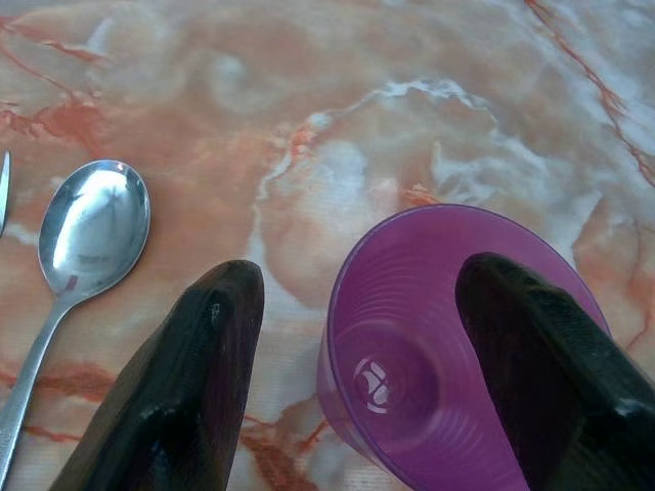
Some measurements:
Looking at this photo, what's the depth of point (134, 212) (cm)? 16.2cm
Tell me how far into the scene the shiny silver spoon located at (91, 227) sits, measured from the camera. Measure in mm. 154mm
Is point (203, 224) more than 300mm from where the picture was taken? No
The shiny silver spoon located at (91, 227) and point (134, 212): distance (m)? 0.016m
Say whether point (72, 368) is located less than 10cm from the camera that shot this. No
